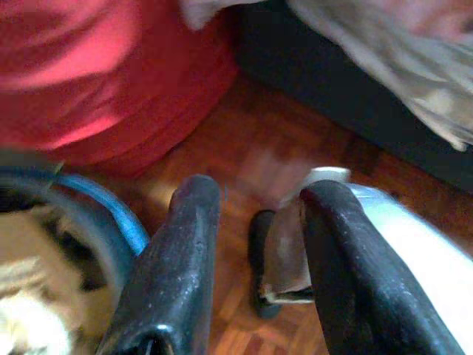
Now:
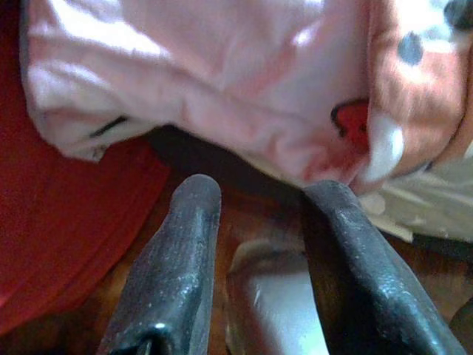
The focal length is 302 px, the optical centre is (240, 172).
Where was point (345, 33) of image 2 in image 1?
out of view
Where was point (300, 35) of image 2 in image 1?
out of view
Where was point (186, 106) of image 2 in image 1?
out of view
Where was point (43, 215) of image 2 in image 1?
[165, 58]
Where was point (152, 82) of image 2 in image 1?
out of view
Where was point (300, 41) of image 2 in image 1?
out of view
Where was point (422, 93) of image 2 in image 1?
out of view
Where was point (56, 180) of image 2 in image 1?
[178, 32]
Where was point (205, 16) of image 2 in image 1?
out of view
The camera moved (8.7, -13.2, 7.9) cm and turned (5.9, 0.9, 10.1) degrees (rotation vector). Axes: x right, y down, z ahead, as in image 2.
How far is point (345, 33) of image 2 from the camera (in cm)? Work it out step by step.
Match in image 1: out of view, so can't triangulate
Estimated depth ~ 13.7 cm
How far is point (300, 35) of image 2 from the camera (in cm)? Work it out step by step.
Match in image 1: out of view, so can't triangulate
Estimated depth ~ 14.4 cm
